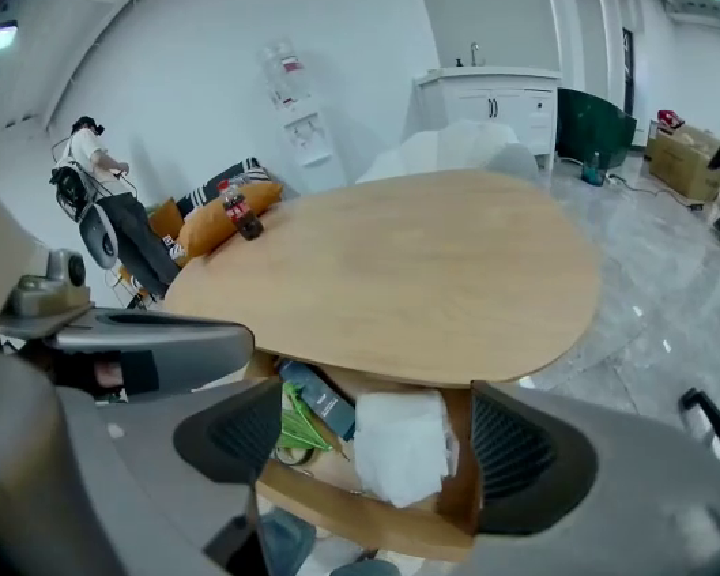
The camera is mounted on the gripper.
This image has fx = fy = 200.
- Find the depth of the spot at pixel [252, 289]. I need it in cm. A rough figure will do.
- It's about 34 cm away.
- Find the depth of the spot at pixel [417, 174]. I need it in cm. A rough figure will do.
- It's about 47 cm away.
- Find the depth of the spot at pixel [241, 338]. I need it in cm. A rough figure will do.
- It's about 12 cm away.
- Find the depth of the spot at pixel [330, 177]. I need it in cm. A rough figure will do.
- It's about 134 cm away.
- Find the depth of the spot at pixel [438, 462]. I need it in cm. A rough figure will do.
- It's about 15 cm away.
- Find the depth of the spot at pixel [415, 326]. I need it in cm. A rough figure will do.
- It's about 20 cm away.
